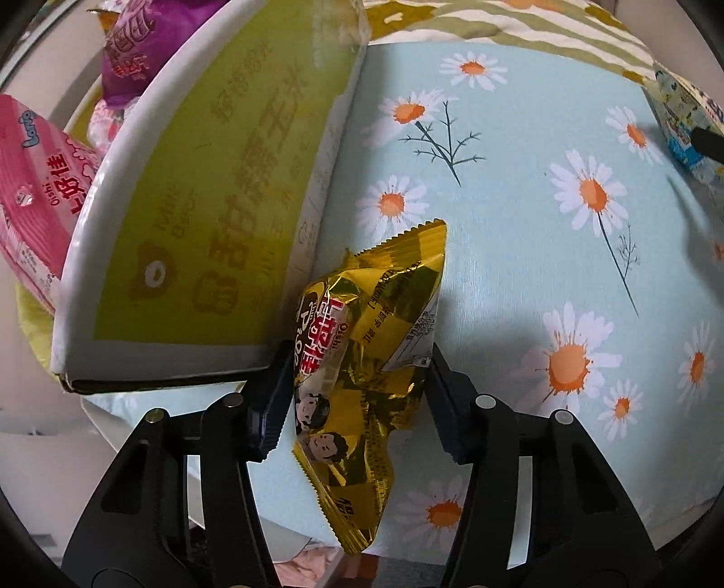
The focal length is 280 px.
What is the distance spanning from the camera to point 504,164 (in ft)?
0.458

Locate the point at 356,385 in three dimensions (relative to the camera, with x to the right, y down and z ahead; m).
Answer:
(-0.001, 0.035, 0.090)

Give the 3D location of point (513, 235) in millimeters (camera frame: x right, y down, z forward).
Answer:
(80, -25, 129)

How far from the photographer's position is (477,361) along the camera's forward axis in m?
0.121

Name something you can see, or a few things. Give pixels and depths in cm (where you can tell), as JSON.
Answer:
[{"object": "crinkled gold foil snack bag", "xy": [367, 362], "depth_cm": 9.0}, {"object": "green cardboard box", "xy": [217, 204]}]

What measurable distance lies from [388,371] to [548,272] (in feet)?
0.323

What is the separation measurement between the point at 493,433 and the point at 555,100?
0.741 feet

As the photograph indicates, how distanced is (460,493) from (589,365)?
9.4cm

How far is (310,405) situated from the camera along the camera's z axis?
0.283 feet

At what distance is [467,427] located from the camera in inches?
2.82

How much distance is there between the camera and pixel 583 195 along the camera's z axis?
0.122 meters

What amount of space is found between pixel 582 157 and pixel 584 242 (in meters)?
0.065

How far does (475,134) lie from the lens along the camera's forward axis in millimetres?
149

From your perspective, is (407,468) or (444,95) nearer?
(407,468)

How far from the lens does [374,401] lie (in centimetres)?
9.2

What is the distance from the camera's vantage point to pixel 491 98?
0.153m

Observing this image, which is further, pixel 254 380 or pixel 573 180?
pixel 573 180

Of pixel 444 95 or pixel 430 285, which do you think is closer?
pixel 430 285
